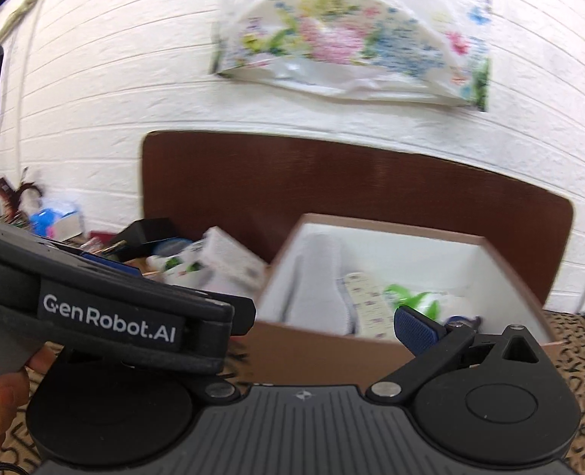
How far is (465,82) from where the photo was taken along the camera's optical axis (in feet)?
1.013

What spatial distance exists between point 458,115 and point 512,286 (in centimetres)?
28.7

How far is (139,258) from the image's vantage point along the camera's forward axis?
1.505ft

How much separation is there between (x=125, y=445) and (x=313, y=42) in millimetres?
467

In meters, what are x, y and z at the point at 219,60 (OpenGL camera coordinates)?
(-0.119, 0.282, -0.376)

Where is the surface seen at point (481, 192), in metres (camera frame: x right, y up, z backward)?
(0.302, 0.075, -0.378)

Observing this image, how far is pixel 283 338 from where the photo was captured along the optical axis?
20.8cm

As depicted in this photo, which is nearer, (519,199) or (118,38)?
(519,199)

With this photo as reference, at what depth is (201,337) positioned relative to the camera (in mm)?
68

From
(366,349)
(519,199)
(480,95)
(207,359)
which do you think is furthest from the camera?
(519,199)

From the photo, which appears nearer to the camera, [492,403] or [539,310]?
[492,403]

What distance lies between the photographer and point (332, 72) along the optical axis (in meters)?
0.374

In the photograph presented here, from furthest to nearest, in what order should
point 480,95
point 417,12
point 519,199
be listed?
point 519,199, point 480,95, point 417,12

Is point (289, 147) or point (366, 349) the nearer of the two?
point (366, 349)

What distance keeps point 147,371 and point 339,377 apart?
0.624 ft

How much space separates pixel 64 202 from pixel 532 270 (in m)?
1.108

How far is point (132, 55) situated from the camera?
44.0 cm

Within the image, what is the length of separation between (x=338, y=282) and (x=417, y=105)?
1.014ft

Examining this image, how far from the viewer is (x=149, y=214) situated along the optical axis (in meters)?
0.531

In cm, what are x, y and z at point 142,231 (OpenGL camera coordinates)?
(-25.3, 1.1, -43.1)

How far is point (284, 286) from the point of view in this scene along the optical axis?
33.5cm

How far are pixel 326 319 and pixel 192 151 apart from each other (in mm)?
363

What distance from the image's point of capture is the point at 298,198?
452 mm
